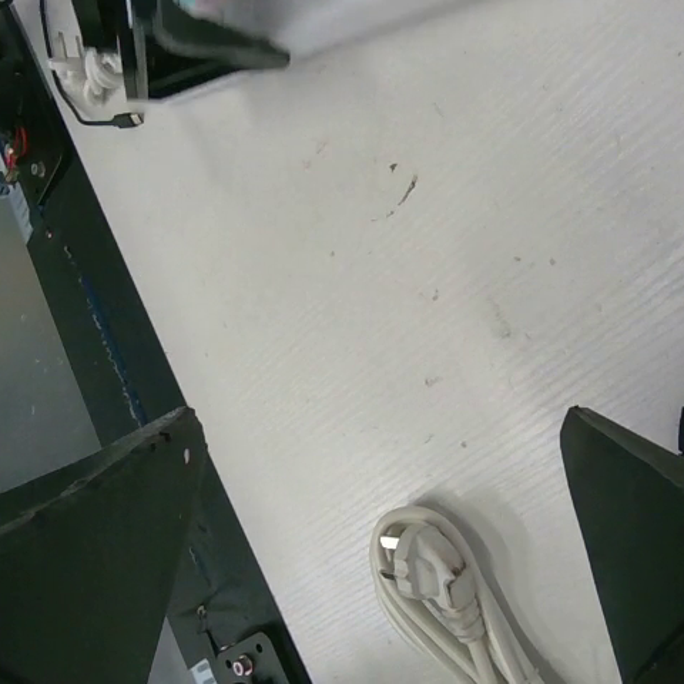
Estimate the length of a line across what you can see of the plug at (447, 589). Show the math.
Actual span: about 5.8 cm
Edges: (394, 536), (485, 627)
Span in the image = sqrt((485 - 394)^2 + (627 - 536)^2) = 129 px
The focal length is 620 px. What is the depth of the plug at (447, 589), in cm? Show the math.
Depth = focal length * actual span / span in the image = 620 * 5.8 / 129 = 27.9 cm
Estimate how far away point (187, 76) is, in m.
0.294
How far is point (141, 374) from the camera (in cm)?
47.3
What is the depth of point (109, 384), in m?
0.500
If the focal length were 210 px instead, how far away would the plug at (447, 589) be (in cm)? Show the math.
Depth = focal length * actual span / span in the image = 210 * 5.8 / 129 = 9.4 cm
